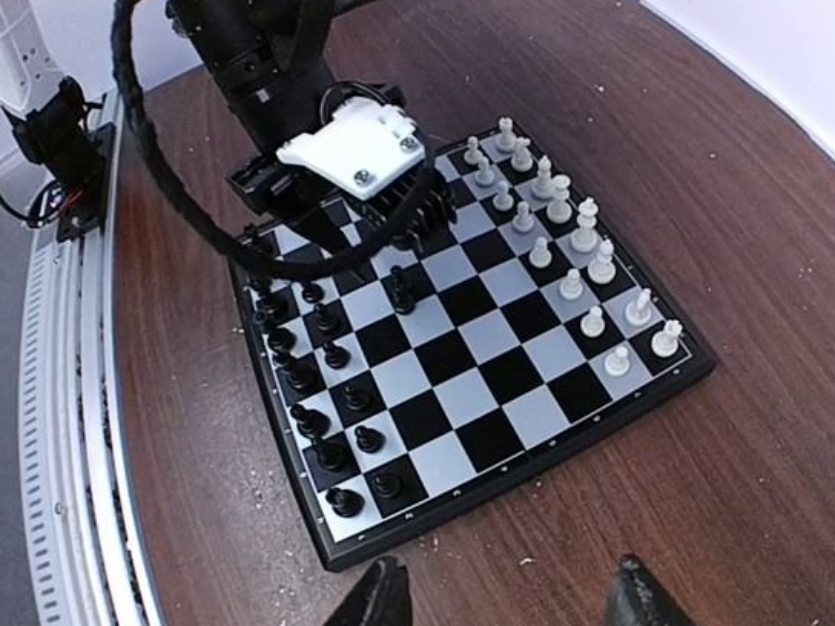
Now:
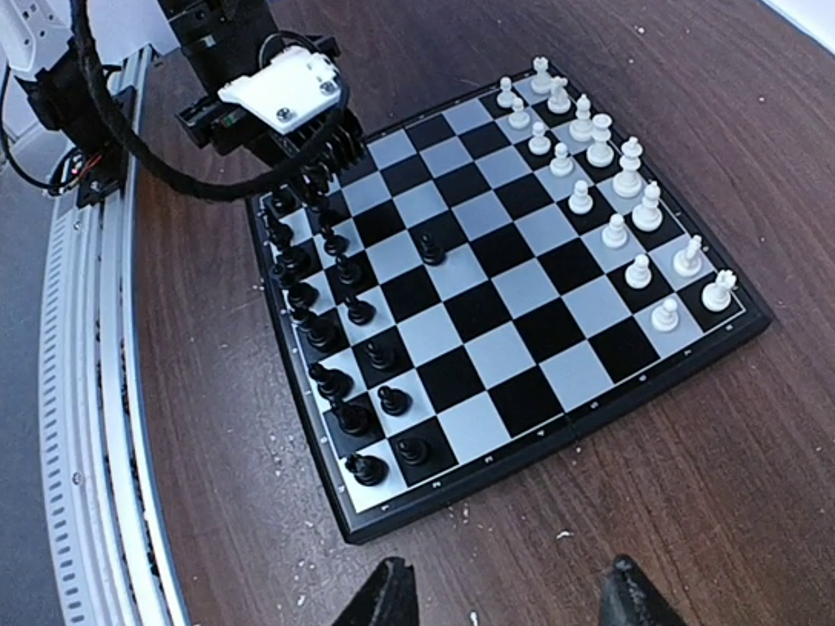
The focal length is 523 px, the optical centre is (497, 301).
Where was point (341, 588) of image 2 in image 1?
[320, 613]
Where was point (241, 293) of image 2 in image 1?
[221, 335]
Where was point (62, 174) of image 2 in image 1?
[40, 206]
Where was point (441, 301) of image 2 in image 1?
[411, 348]
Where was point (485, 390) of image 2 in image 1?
[453, 430]
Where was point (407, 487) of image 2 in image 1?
[382, 518]
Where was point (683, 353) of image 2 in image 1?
[634, 395]
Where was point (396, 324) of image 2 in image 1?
[370, 368]
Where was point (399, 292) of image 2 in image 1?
[373, 338]
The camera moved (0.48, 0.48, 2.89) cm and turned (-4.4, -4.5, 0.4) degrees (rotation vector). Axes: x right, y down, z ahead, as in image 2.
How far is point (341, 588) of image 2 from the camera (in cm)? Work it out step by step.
In image 1: (320, 613)
Lens distortion: too large to triangulate
Depth by eye ≈ 26.1 cm
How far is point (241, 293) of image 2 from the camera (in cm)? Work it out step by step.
In image 1: (221, 335)
Lens distortion: too large to triangulate
Depth by eye ≈ 36.0 cm
